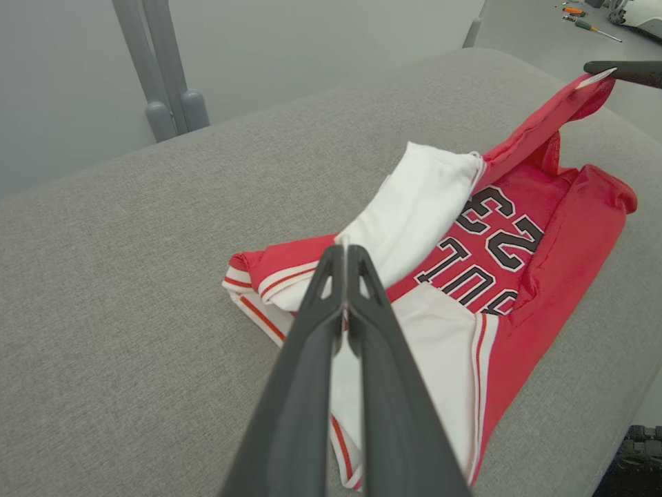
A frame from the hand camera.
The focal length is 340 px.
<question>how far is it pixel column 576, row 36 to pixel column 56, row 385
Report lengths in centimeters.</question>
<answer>243.5 centimeters</answer>
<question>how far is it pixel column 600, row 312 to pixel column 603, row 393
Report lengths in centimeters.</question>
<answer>7.6 centimeters</answer>
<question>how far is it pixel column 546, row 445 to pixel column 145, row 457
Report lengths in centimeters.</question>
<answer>28.0 centimeters</answer>
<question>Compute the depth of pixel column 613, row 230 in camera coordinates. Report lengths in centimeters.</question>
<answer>35.4 centimeters</answer>
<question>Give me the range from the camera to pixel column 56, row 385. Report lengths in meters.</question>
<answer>0.221 meters</answer>
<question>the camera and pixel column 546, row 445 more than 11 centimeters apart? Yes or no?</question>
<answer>Yes</answer>
